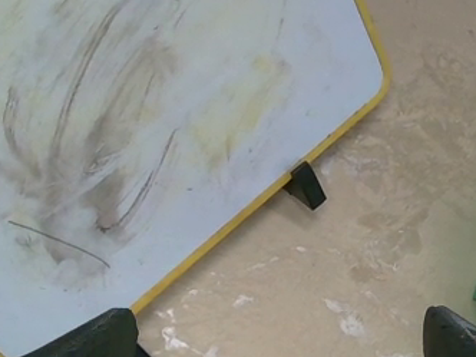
Operator: quick check: the smudged white board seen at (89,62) left or right of the tool tip
Robot: Left
Operator: how far do the fingers have to go forward to get to the smudged white board
Give it in meters.
Robot: 0.163 meters
